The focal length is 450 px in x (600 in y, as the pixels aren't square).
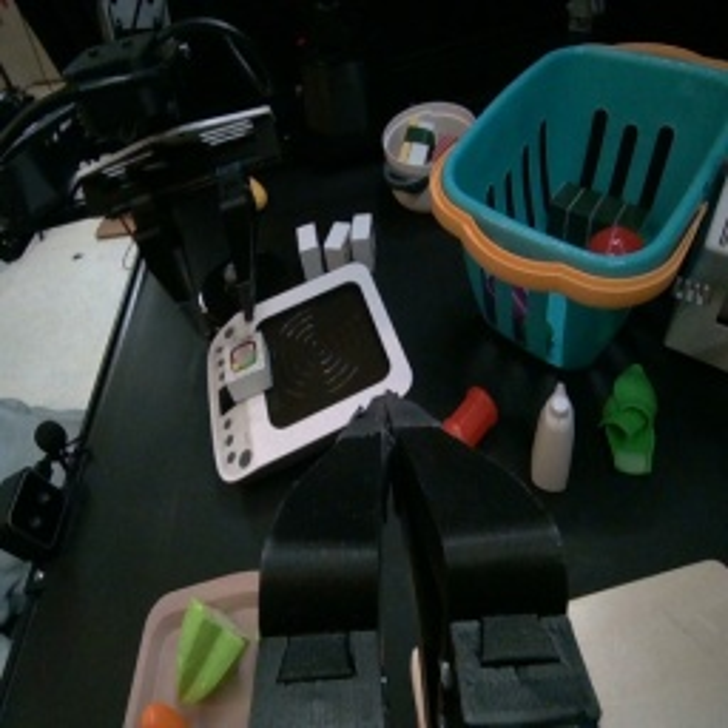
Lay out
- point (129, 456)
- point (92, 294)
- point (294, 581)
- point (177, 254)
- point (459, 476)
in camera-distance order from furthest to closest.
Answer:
point (92, 294)
point (129, 456)
point (177, 254)
point (459, 476)
point (294, 581)

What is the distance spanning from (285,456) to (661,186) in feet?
1.30

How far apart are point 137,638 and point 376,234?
15.36 inches

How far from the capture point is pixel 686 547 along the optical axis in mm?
296

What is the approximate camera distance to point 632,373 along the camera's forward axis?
0.36 meters

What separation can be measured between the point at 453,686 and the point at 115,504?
408 millimetres

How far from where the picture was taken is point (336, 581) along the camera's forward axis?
0.07 meters

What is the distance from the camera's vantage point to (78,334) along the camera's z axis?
2.08m

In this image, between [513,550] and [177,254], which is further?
[177,254]

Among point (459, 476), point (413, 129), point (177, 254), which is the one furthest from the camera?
point (413, 129)

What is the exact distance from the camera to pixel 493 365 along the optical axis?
1.328ft

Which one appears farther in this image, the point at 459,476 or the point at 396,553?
the point at 396,553

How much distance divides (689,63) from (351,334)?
343 millimetres

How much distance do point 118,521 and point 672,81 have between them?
22.55 inches

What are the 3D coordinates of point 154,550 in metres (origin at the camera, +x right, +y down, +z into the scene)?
(-0.174, 0.110, 0.371)

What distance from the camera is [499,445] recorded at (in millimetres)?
362

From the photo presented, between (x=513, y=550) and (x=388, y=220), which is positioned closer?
(x=513, y=550)

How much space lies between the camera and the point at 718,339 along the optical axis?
0.34 metres

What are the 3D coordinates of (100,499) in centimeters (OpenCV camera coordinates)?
(-24.2, 8.6, 40.9)

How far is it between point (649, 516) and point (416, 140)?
393 mm

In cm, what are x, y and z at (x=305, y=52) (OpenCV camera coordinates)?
(-7.6, -31.9, 58.8)

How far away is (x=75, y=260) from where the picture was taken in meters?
2.47

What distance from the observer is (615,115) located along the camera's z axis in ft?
1.42
